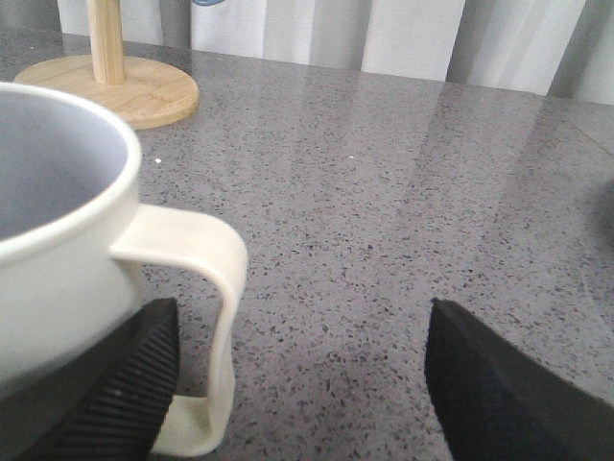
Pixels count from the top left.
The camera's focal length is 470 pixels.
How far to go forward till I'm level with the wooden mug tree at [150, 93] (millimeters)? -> 271 mm
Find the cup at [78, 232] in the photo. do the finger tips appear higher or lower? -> lower
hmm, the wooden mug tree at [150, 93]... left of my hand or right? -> left
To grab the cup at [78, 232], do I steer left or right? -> left
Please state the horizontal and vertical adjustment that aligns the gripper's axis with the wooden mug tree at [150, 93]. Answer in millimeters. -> left by 118 mm; up by 35 mm
